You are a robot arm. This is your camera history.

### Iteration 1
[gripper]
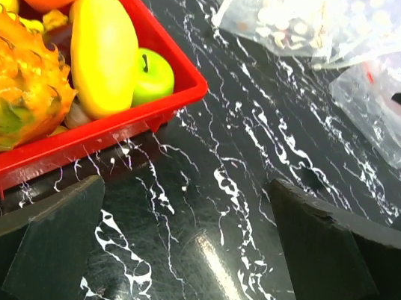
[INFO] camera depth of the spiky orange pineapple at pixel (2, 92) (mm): 184
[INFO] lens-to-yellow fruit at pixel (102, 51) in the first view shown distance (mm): 249

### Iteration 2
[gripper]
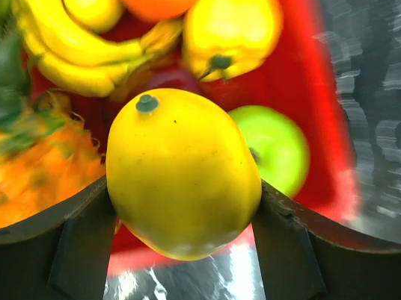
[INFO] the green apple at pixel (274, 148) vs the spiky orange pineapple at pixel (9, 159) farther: green apple
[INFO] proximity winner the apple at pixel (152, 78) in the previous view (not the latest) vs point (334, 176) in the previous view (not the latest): apple at pixel (152, 78) in the previous view (not the latest)
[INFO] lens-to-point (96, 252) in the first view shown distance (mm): 273
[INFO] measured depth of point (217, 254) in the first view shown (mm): 329
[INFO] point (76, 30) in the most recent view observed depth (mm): 209
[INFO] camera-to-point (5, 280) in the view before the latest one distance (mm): 72
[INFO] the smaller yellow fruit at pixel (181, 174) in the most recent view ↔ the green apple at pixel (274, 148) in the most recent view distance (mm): 120
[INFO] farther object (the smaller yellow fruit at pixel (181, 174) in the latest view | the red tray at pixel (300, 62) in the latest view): red tray
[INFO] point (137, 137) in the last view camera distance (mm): 105
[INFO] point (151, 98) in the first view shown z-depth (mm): 316
